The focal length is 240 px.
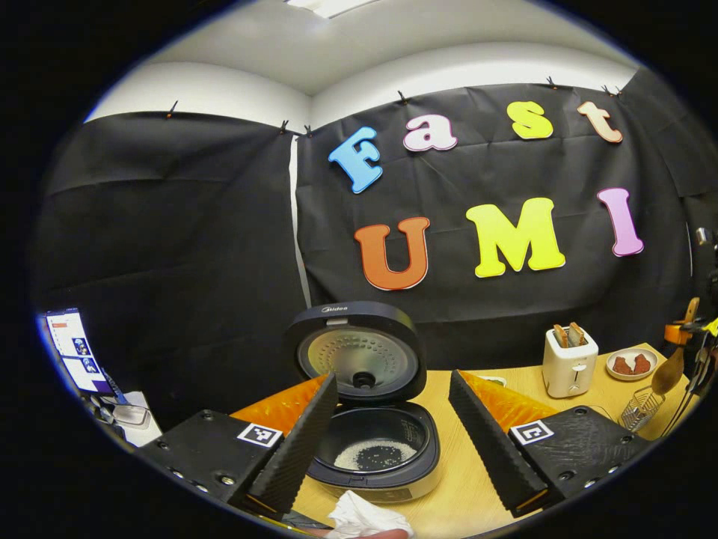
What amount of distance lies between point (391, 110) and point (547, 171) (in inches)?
29.98

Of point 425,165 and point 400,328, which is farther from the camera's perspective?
point 425,165

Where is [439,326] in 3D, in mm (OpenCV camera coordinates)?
(265, 217, 747)

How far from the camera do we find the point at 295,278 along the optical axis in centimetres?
105.0

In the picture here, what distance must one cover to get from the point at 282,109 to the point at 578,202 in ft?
5.190

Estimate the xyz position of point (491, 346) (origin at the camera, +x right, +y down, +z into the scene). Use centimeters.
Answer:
(42.3, 29.1, 65.3)

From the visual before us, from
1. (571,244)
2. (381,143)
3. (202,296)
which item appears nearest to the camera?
(571,244)

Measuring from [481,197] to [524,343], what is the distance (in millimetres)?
584

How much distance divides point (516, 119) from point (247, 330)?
142.7 cm

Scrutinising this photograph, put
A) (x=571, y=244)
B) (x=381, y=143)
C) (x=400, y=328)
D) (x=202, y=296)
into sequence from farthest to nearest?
(x=381, y=143)
(x=202, y=296)
(x=571, y=244)
(x=400, y=328)

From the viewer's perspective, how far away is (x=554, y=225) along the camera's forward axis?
56.3cm

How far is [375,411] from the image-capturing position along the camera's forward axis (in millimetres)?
336

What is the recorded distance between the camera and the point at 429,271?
0.782 m

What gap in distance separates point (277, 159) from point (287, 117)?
0.386 meters

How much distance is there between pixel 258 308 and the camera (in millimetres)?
902

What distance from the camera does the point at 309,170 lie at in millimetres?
1080

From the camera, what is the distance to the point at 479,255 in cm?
69.9

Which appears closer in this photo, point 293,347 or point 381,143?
point 293,347

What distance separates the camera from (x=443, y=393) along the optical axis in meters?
0.531

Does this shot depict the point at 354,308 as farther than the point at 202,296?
No

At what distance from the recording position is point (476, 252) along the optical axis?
27.82 inches

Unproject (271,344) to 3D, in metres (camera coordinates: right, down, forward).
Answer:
(-0.377, 0.350, 0.910)

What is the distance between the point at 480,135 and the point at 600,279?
2.433ft
